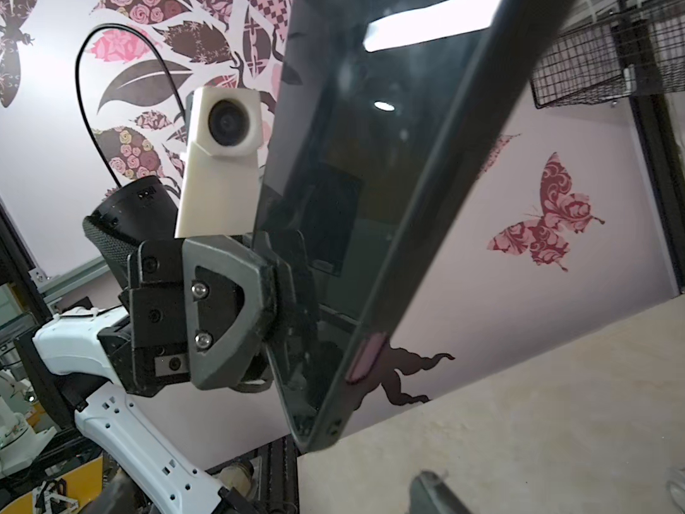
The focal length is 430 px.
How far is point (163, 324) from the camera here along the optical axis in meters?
0.188

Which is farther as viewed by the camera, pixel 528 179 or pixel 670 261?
pixel 670 261

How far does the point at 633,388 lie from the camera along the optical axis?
0.631m

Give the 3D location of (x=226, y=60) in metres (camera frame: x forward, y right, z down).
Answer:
(0.658, -0.190, -0.295)

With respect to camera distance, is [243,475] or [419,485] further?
[243,475]

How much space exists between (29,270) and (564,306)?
93.8 cm

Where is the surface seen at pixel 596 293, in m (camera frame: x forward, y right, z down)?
(0.828, 0.429, 0.060)

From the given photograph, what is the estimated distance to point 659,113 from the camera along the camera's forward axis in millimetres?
755

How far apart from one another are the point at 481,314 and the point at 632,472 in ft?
1.041

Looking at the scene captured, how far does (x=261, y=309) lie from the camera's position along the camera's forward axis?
0.458 feet

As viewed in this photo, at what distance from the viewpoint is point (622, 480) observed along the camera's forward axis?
0.520 meters

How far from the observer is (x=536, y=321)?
823mm

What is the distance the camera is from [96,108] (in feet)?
2.095

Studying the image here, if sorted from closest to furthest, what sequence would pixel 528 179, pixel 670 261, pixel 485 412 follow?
pixel 485 412
pixel 528 179
pixel 670 261

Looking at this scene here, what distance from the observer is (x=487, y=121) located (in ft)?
0.213

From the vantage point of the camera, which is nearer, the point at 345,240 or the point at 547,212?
the point at 345,240

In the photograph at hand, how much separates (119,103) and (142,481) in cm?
53.3

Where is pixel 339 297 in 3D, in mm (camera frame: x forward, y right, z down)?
(99, -2, 9)

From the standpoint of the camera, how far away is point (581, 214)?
0.796m

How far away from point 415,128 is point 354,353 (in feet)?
0.153

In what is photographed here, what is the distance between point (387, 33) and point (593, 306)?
87.0cm

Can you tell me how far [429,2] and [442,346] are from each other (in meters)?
0.782

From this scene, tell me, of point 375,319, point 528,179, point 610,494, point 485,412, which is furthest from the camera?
point 528,179
